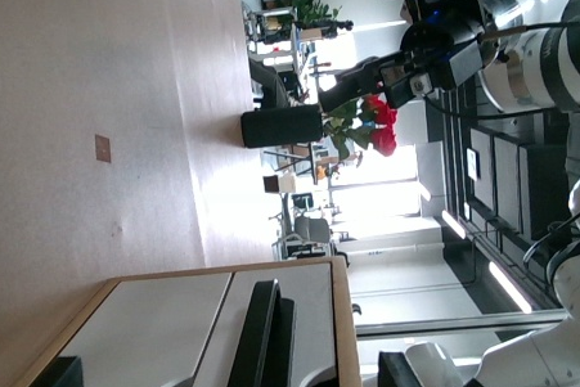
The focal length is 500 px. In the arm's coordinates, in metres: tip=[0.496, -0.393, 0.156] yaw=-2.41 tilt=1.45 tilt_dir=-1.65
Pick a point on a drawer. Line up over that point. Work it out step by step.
Drawer: at (311, 323)
Going straight down, the gripper lands: left of the picture
Error right in the picture ≈ 0.151 m
Error up in the picture ≈ 0.070 m
Picture right, in the arm's axes = (cos(yaw), sin(yaw)) = (cos(-2.41), sin(-2.41)) = (-0.744, -0.668)
Picture up, in the arm's axes = (-sin(yaw), cos(yaw)) = (0.668, -0.744)
Move = error right × picture right + error up × picture up = 0.151 × (-0.744, -0.668) + 0.070 × (0.668, -0.744) = (-0.066, -0.153) m
Target = tip + move = (0.496, -0.393) + (-0.066, -0.153) = (0.430, -0.546) m
Length of the move = √((-0.066)² + (-0.153)²) = 0.167 m
Already lined up (within 0.02 m)? 0.167 ≥ 0.02, so no
